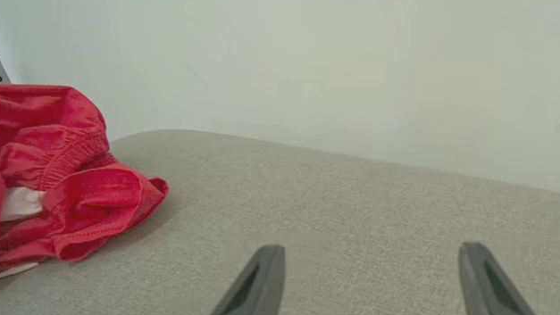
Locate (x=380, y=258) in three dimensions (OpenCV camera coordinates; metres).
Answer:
(0.063, 0.065, 0.272)

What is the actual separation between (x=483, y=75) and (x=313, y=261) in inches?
12.77

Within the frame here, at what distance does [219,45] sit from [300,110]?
0.500ft

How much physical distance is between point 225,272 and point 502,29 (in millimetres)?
373

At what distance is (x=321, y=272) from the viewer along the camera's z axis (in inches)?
10.60

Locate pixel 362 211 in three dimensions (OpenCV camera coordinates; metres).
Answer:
(0.061, 0.041, 0.327)

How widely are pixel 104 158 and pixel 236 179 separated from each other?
0.109 m

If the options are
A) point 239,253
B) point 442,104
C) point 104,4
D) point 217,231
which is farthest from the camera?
point 104,4

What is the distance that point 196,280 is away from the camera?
0.286 metres

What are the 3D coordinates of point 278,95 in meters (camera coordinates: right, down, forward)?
(-0.001, -0.088, 0.665)

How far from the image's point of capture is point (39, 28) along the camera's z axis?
939 millimetres

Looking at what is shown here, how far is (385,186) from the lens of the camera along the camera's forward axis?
0.362 m

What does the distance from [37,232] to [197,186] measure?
0.120 meters

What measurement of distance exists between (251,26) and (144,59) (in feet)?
0.796

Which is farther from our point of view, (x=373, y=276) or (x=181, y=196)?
(x=181, y=196)

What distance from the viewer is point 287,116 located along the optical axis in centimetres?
67.3

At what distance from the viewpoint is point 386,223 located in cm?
30.8

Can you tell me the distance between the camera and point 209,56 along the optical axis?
0.714m

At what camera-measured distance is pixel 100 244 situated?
1.094 feet

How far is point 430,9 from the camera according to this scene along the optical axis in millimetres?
481

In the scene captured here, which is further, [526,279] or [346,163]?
[346,163]

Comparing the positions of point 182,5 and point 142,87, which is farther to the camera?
point 142,87

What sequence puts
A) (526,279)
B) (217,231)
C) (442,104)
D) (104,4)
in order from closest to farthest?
(526,279) < (217,231) < (442,104) < (104,4)
